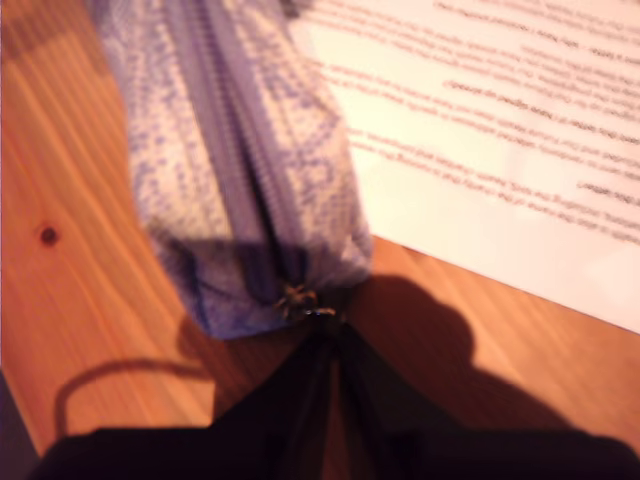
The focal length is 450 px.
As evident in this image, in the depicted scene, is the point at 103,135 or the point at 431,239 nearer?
the point at 431,239

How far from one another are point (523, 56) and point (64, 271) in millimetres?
181

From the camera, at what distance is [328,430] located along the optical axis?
0.453 ft

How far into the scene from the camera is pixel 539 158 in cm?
15.5

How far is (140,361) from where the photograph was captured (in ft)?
0.489

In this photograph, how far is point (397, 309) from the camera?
5.75 inches

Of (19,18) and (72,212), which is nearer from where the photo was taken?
(72,212)

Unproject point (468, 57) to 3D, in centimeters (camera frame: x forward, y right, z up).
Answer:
(16.7, 5.2, 6.8)

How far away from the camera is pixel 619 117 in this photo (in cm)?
15.6

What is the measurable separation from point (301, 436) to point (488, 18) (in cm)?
16.2

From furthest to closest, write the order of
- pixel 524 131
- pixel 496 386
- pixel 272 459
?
1. pixel 524 131
2. pixel 496 386
3. pixel 272 459

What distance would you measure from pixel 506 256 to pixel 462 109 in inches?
2.16

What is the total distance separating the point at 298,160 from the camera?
92 millimetres

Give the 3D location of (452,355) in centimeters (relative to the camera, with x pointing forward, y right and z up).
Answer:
(14.1, 3.9, -3.5)

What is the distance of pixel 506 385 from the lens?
13.7 cm

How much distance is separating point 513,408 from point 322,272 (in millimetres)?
76

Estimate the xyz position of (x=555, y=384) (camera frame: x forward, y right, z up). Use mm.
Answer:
(136, 69, -43)

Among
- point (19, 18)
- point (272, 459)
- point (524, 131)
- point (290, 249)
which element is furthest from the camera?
point (19, 18)

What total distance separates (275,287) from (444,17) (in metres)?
0.131

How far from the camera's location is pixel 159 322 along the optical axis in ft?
0.498

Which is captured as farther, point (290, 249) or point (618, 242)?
point (618, 242)

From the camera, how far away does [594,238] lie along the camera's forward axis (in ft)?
0.479
